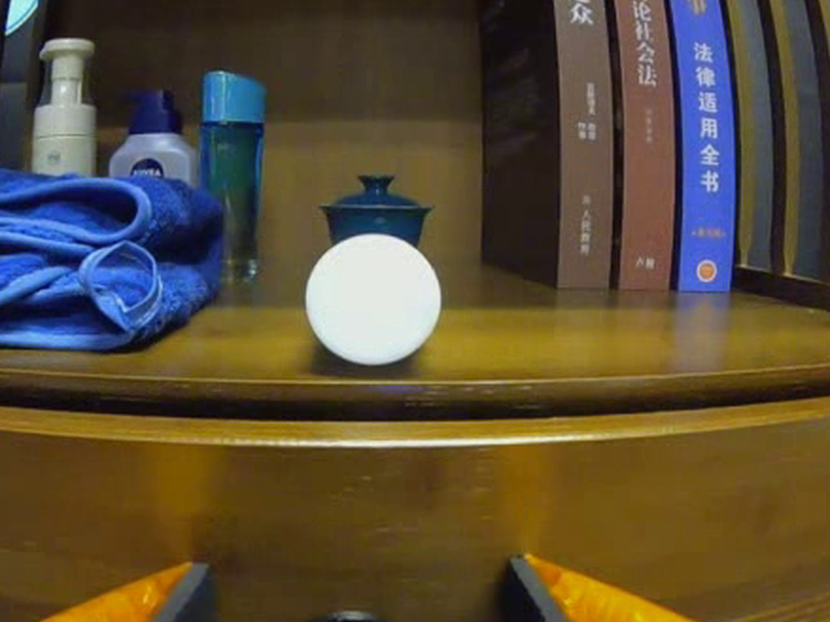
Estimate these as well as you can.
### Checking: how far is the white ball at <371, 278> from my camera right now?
15.9 centimetres from the camera.

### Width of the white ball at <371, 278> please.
Approximately 3.5 centimetres.

